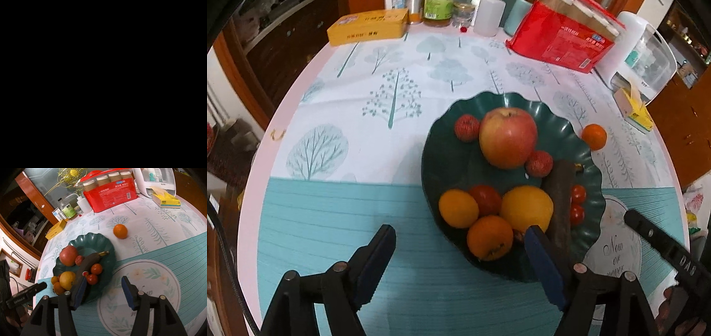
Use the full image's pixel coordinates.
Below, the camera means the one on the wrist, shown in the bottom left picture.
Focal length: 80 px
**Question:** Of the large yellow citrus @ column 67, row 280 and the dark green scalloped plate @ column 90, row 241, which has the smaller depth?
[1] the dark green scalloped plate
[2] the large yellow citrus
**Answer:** [2]

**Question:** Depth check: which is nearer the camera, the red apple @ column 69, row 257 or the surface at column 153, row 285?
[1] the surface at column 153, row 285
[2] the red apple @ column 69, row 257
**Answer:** [1]

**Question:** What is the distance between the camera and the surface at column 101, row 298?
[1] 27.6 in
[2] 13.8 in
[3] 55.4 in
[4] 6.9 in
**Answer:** [4]

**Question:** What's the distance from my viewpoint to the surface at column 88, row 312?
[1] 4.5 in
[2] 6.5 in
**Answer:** [2]

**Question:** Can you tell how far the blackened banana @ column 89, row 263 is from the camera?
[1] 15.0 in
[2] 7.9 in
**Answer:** [2]

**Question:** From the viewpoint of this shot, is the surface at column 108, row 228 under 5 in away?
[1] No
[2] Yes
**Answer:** [1]

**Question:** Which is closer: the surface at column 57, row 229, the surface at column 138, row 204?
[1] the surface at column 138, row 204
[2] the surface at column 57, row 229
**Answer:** [1]

